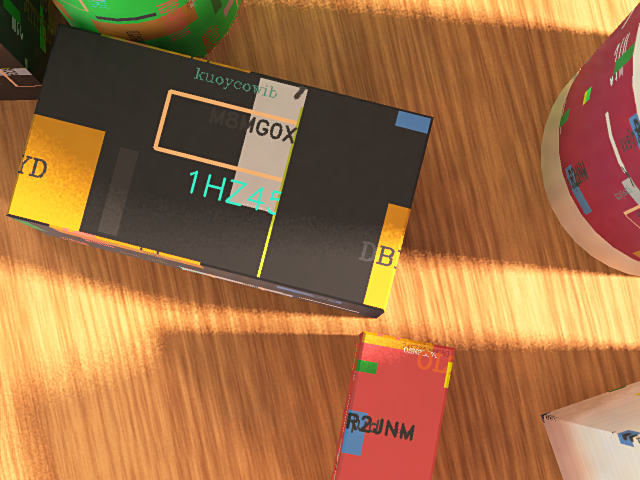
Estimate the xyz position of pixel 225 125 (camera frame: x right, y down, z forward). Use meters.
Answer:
(-0.030, -0.036, 0.453)

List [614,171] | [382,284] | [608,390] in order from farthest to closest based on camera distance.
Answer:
1. [608,390]
2. [382,284]
3. [614,171]

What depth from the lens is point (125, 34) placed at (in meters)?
0.46

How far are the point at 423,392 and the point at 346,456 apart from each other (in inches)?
1.23

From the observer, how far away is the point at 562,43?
20.87 inches

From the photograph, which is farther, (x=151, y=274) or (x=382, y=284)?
(x=151, y=274)

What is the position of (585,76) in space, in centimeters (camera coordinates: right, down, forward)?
(8.4, -5.2, 45.4)

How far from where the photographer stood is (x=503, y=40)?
1.739 feet

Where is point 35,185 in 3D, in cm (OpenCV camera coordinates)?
(-8.9, -1.7, 45.1)

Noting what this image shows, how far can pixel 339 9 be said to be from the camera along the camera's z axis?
53.1 centimetres

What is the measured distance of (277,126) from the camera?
45.3cm

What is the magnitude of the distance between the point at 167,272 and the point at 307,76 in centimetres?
8.8

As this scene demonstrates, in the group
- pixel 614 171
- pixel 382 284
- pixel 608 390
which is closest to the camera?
pixel 614 171

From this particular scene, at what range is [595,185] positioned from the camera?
44.5 cm

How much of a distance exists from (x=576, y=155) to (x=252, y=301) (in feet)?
0.44

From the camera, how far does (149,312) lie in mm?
522

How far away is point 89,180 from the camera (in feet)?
1.48

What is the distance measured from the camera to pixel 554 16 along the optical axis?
53.1cm

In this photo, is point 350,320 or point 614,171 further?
point 350,320

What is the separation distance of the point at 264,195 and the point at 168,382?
10.2cm

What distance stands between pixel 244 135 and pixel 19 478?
15.9 cm

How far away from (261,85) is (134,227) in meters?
0.06

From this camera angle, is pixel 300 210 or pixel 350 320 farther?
pixel 350 320
